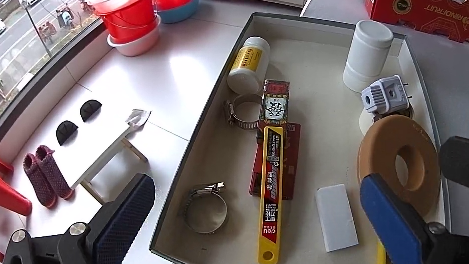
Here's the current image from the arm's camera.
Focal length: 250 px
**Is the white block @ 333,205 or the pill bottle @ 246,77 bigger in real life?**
the pill bottle

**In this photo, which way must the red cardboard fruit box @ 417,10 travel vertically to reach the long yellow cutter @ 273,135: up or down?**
down

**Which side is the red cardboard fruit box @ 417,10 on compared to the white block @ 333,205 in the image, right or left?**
right

